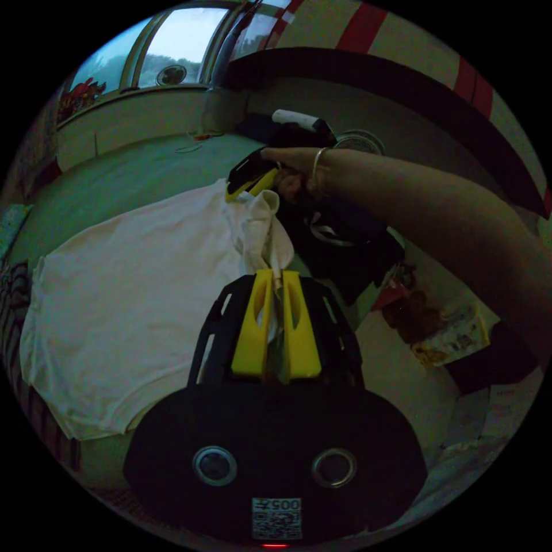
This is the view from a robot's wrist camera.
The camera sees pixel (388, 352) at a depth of 113.1 centimeters.
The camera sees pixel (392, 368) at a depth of 106.8 centimeters.
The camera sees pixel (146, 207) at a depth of 34.2 centimeters.
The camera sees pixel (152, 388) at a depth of 16.4 centimeters.
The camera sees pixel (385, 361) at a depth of 108.3 centimeters.
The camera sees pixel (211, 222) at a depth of 35.5 centimeters.
